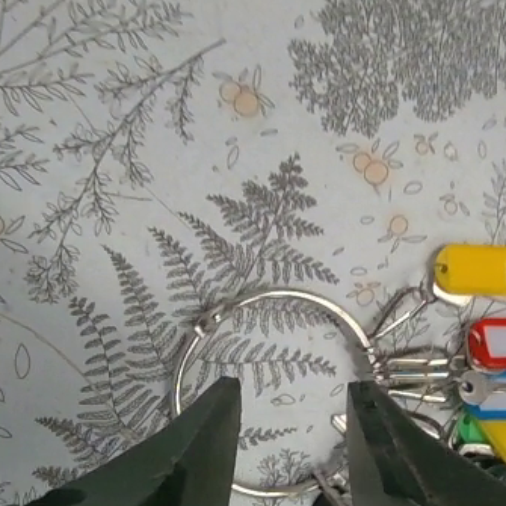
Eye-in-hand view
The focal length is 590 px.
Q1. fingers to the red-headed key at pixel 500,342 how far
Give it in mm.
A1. approximately 141 millimeters

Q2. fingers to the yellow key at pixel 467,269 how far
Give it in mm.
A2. approximately 132 millimeters

